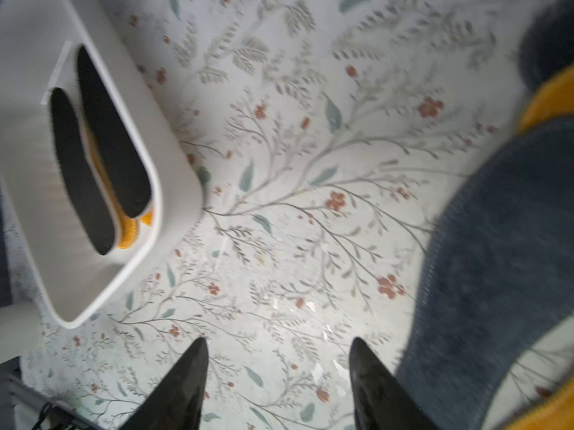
I need the approach-axis distance from the fingertips to the black insole located at (123,165). In metres, please. Roughly is fine. Tell me briefly.
I'd say 0.21 m.
What move in the plane normal to the approach direction makes the tool tip face the black insole located at (123,165) head-on (metres)? Roughly is fine. Reply in plain English.
Needs 0.18 m to the left and 0.01 m up to point at the black insole located at (123,165).
